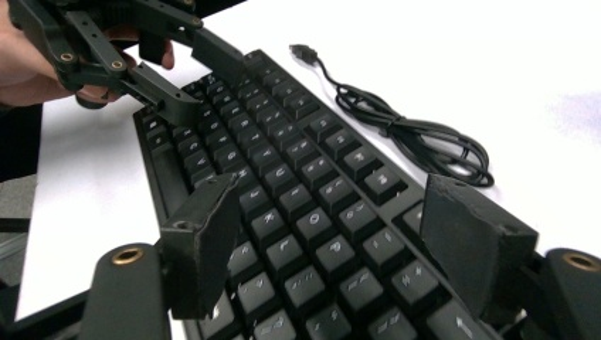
Query: Give a pixel on any keys, and its distance along the optical axis in centimeters.
Result: (315, 169), 17cm
